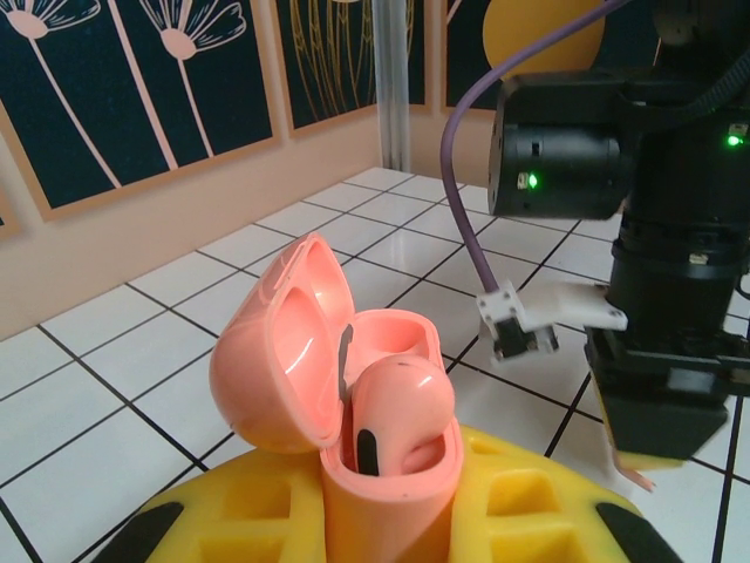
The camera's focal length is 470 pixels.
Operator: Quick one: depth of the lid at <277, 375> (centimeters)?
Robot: It's roughly 5.9 centimeters from the lens.
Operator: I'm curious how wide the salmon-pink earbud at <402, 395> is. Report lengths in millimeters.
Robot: Something like 16 millimeters.
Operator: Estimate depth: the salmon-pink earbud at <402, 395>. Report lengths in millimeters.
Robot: It's roughly 70 millimeters from the lens.
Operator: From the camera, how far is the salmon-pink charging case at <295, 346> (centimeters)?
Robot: 7.3 centimeters from the camera.
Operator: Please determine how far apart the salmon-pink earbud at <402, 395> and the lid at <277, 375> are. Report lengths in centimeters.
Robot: Approximately 2.0 centimeters.
